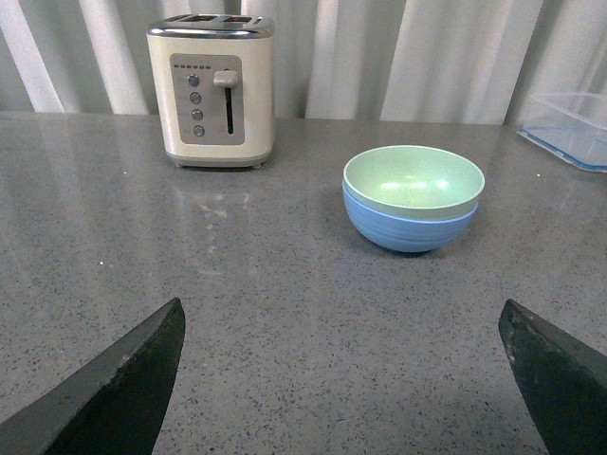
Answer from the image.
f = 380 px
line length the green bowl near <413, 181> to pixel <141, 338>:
405 millimeters.
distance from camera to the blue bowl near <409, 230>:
344 millimeters.
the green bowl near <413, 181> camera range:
442 millimeters.
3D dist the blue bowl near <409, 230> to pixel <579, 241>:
221 millimeters.
